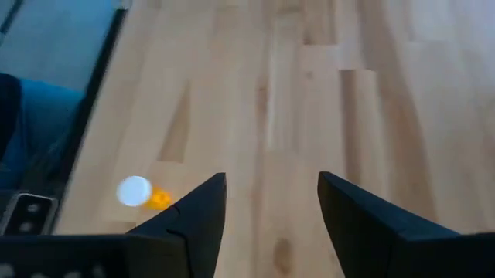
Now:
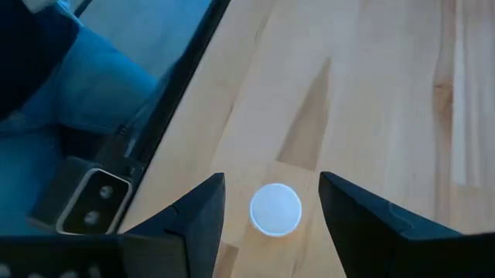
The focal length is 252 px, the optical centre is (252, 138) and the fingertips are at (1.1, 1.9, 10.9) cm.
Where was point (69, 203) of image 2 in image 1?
[4, 221]
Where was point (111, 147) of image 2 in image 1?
[32, 177]
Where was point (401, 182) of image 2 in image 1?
[236, 158]
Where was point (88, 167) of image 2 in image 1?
[13, 194]
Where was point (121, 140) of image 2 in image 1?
[40, 170]
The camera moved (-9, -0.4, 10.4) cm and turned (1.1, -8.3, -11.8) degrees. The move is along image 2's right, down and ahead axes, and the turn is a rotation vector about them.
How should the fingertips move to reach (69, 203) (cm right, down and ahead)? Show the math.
Match in image 1: (4, 221)
Lens distortion: small
Without the rotation = (4, 221) rotated by (-1.1, 8.3, 11.8) degrees = (56, 173)
Disparity in y = 173 - 203 = -30 px
Pixels from centre = 173 - 138 = 35 px
Depth = (focal length * move down - pixels from centre * move ahead) / disparity = (252 * (-0.4) - 35 * 10.4) / (-30) = (-100.8 - 364) / (-30) = -464.8 / (-30) = 15.5 cm
Right of the camera: about -11.4 cm
Down from the camera: about 4.1 cm
From the fingertips = (right, down, depth) - fingertips = (-11.4, 4.1, 15.5) - (1.1, 1.9, 10.9) = (-12.5, 2.2, 4.6) cm
Is that point where the fingertips would close? no
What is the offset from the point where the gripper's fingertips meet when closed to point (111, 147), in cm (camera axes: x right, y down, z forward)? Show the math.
Match in image 1: (32, 177)
Lens distortion: small, but the parallax is too slight for a reliable depth
Depth by eye: about 18.0 cm
Right of the camera = (x - centre x) * depth / focal length = (111 - 252) * 18.0 / 252 = -10.1 cm
Down from the camera = (y - centre y) * depth / focal length = (147 - 138) * 18.0 / 252 = 0.6 cm
From the fingertips = (right, down, depth) - fingertips = (-10.1, 0.6, 18.0) - (1.1, 1.9, 10.9) = (-11.2, -1.3, 7.1) cm
Is that point where the fingertips would close? no
